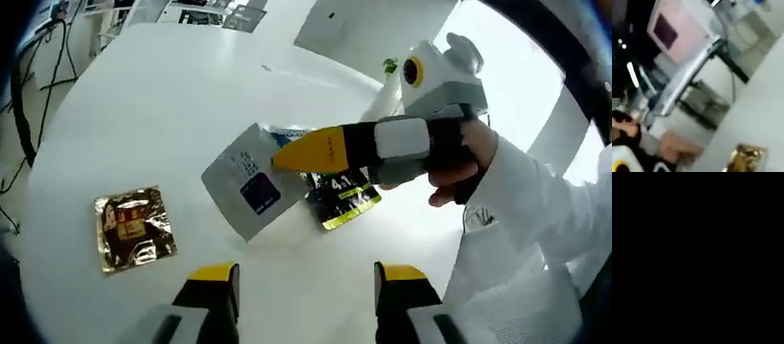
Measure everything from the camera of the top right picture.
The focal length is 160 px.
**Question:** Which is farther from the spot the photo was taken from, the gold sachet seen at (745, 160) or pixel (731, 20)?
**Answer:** pixel (731, 20)

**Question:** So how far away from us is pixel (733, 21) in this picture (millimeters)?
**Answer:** 3140 millimeters

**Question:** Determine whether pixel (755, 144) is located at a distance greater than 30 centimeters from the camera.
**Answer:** no

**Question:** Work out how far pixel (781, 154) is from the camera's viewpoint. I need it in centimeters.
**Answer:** 16.7 centimeters

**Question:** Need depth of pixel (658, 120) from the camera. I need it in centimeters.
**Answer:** 150.4 centimeters

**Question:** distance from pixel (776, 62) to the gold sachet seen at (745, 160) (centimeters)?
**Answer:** 25.4 centimeters

